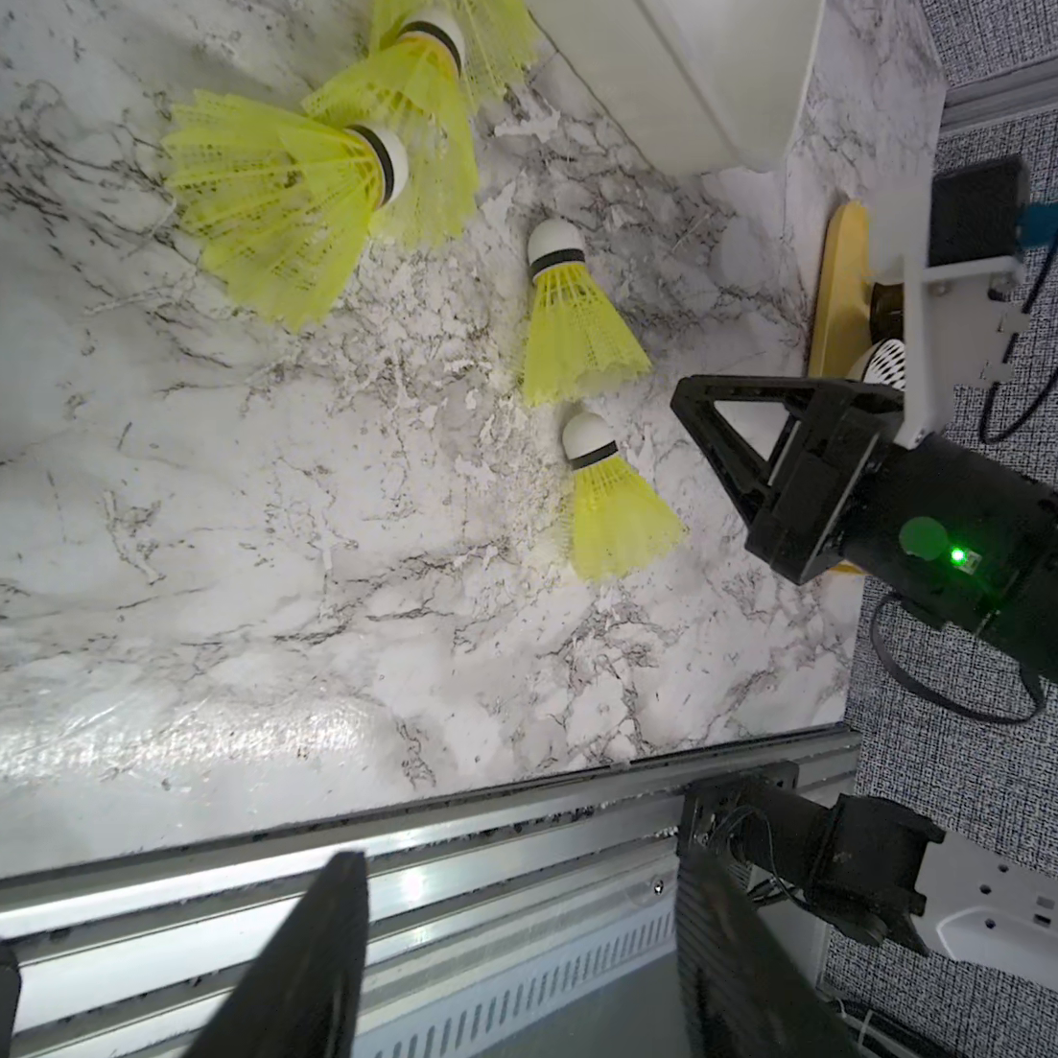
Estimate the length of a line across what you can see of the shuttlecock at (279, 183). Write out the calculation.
True size ~ 6.2 cm
Opposite edges: (252, 308), (295, 113)
Size in the image = sqrt((295 - 252)**2 + (308 - 113)**2) = 200 px
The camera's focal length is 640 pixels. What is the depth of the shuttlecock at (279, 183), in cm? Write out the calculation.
Depth = focal length * true size / size in the image = 640 * 6.2 / 200 = 19.8 cm
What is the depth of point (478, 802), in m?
0.332
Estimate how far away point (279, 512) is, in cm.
24.1
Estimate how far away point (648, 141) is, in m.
0.344
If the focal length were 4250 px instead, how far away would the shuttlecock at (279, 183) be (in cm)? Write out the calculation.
Depth = focal length * true size / size in the image = 4250 * 6.2 / 200 = 131.8 cm
